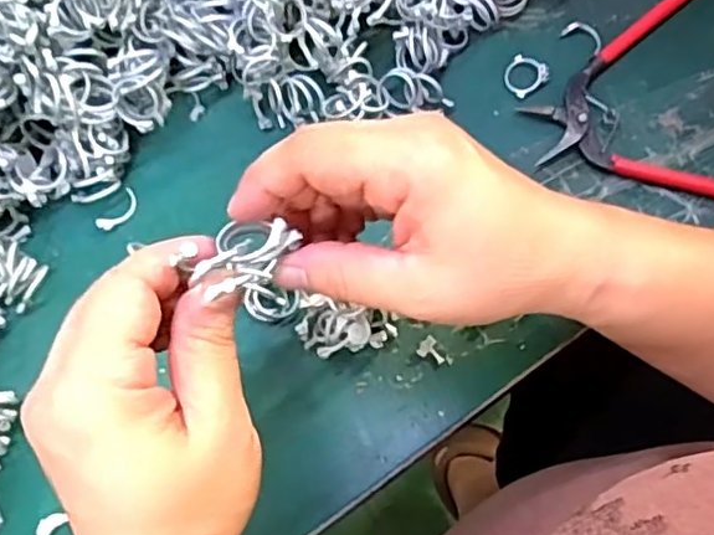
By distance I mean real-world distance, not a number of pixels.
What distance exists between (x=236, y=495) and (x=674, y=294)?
165mm

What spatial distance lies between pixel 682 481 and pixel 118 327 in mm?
175

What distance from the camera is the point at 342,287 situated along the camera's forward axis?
0.816ft

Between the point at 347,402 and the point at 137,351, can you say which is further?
the point at 347,402

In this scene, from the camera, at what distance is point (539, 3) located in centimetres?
40.1

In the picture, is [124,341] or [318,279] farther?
[318,279]

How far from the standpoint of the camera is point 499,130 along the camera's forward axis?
1.250 feet

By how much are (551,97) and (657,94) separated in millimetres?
57

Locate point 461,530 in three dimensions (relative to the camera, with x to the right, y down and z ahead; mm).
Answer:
(56, 142, 377)

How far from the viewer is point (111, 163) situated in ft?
1.26

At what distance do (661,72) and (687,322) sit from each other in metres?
0.18

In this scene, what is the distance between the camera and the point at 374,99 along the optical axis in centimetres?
38.8

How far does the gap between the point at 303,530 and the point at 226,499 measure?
11.2cm

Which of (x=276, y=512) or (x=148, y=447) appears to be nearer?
(x=148, y=447)

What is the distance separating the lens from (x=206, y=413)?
0.736 ft

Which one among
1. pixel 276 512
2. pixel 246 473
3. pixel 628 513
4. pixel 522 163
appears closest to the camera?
pixel 628 513

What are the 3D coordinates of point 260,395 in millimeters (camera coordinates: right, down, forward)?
(-46, 62, 348)

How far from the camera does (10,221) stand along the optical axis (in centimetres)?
39.7

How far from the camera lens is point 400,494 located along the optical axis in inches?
40.13

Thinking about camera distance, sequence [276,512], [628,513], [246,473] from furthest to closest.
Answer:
[276,512]
[246,473]
[628,513]

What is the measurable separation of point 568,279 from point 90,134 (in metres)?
0.26

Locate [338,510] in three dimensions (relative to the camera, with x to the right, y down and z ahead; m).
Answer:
(-0.008, 0.112, 0.327)

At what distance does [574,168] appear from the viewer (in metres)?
0.36
